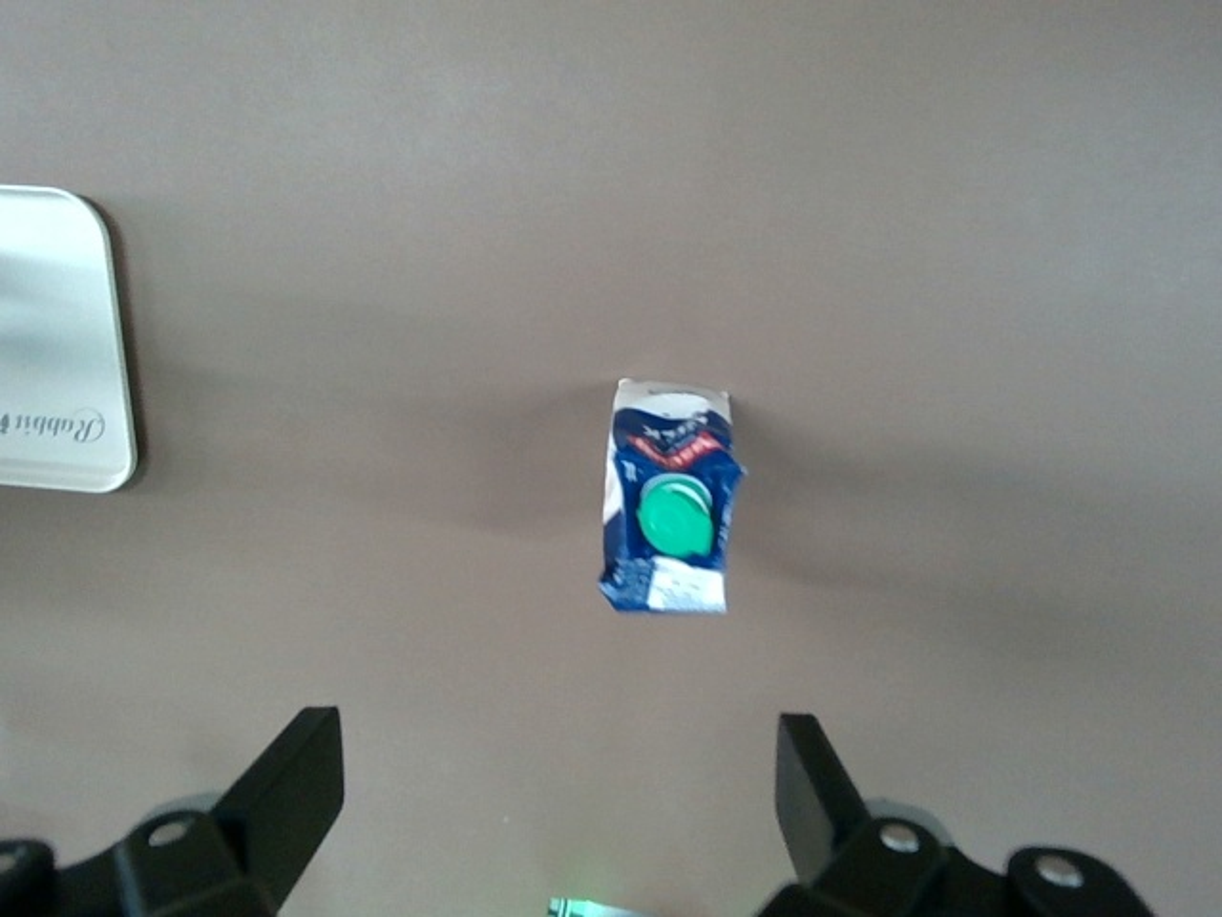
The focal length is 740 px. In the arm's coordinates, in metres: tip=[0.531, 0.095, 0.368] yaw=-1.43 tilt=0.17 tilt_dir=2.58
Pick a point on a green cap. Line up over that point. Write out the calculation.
Green cap: pixel (676, 505)
Where the gripper would land: (630, 499)
Error right in the picture ≈ 0.020 m
Error up in the picture ≈ 0.001 m
Picture right, in the arm's axes = (cos(yaw), sin(yaw)) = (cos(-1.43), sin(-1.43)) = (0.140, -0.990)
Picture up, in the arm's axes = (-sin(yaw), cos(yaw)) = (0.990, 0.140)
Move = error right × picture right + error up × picture up = 0.020 × (0.140, -0.990) + 0.001 × (0.990, 0.140) = (0.004, -0.020) m
New position = tip + move = (0.531, 0.095) + (0.004, -0.020) = (0.535, 0.075) m
Distance to move = √(0.004² + (-0.020)²) = 0.02040 m
Already lined up (within 0.02 m)? 0.02040 ≥ 0.02, so no
